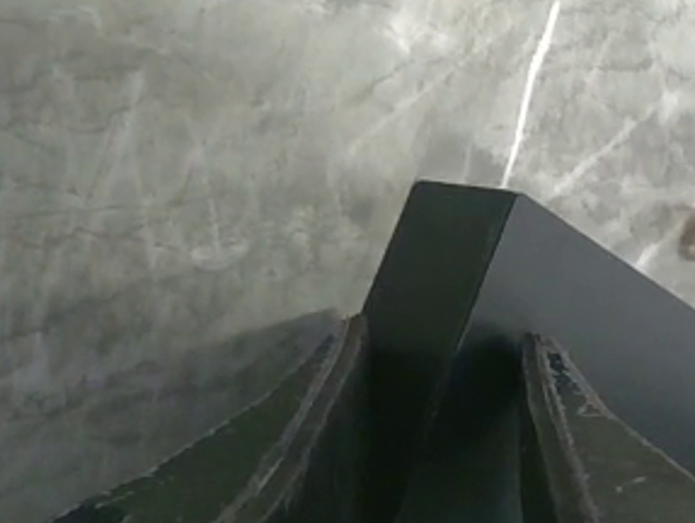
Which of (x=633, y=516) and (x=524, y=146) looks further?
(x=524, y=146)

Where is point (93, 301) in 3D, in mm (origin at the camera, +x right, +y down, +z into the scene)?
(-34, 5, 135)

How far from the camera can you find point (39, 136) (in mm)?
128

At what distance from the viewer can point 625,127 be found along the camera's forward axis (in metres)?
0.19

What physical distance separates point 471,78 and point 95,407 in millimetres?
83

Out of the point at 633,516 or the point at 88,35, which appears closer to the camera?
the point at 633,516

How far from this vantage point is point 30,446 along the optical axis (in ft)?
0.44

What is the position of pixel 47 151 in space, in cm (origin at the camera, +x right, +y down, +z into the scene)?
(-3.8, -1.4, 12.9)

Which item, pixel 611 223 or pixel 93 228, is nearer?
pixel 93 228

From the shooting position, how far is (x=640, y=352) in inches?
6.41

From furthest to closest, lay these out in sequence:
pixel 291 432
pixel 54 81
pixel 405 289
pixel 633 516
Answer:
pixel 405 289, pixel 54 81, pixel 291 432, pixel 633 516

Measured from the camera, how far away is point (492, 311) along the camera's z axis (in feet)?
0.45

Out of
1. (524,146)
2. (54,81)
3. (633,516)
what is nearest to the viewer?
(633,516)

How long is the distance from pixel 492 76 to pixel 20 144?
0.08 metres

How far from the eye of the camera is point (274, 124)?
0.15 m

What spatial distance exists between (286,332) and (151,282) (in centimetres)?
2.4

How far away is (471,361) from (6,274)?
6.3cm

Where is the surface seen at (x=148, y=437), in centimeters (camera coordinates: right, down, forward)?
(-2.8, 2.5, 14.2)

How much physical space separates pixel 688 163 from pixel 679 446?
0.223ft

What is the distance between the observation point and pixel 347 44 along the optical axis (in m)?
0.15

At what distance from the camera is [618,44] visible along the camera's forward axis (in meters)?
0.19

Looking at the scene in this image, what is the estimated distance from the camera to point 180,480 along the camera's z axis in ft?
0.30
